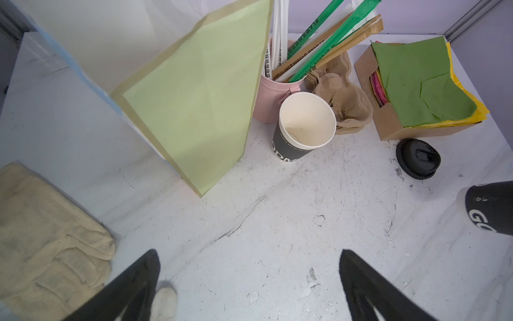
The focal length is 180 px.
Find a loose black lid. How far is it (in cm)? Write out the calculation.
Position in the image: (418, 159)
Edges: (405, 172), (428, 143)
Span in the image = √((428 − 405)² + (172 − 143)²) = 37 px
Actual span ≈ 8.5 cm
Distance = focal length × actual span ÷ span in the image = 180 × 8.5 ÷ 37 = 41.4 cm
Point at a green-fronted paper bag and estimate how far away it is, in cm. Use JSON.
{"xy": [194, 105], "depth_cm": 12.5}
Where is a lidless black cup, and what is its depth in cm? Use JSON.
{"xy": [305, 125], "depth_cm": 33.9}
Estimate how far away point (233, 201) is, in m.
0.327
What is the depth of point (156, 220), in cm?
30.2
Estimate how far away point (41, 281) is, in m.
0.251
